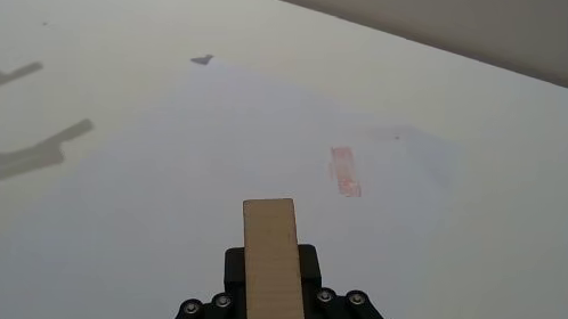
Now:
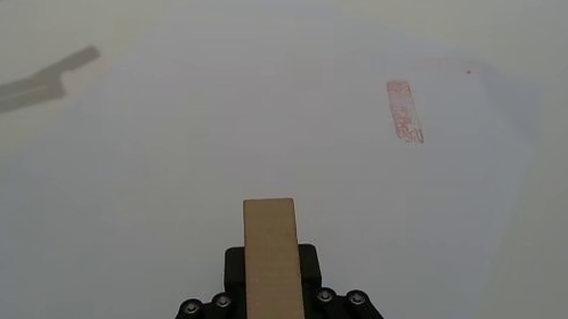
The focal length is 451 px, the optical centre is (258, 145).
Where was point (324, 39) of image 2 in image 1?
[281, 112]
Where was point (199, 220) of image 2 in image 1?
[173, 264]
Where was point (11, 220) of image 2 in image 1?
[17, 267]
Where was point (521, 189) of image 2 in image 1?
[439, 234]
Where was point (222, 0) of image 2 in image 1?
[198, 80]
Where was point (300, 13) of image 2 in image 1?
[262, 90]
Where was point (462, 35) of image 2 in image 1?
[395, 107]
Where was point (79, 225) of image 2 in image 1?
[74, 269]
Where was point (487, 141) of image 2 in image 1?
[413, 195]
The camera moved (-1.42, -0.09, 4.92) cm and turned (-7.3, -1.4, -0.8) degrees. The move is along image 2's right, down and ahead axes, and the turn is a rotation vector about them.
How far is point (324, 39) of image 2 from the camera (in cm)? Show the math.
Match in image 1: (281, 112)
Lens distortion: small
Corrected for the turn = (281, 112) rotated by (7.3, 1.4, 0.8) degrees = (293, 54)
Disparity in x = 293 - 324 = -31 px
Pixels from centre = 293 - 258 = 35 px
Depth = (focal length * move right - pixels from centre * move ahead) / disparity = (451 * (-1.42) - 35 * 4.92) / (-31) = (-640.42 - 172.2) / (-31) = -812.62 / (-31) = 26.2 cm
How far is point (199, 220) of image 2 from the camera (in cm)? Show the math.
Match in image 1: (173, 264)
Lens distortion: small
Corrected for the turn = (173, 264) rotated by (7.3, 1.4, 0.8) degrees = (185, 203)
Disparity in y = 203 - 220 = -17 px
Pixels from centre = 203 - 145 = 58 px
Depth = (focal length * move down - pixels from centre * move ahead) / disparity = (451 * (-0.09) - 58 * 4.92) / (-17) = (-40.59 - 285.36) / (-17) = -325.95 / (-17) = 19.2 cm
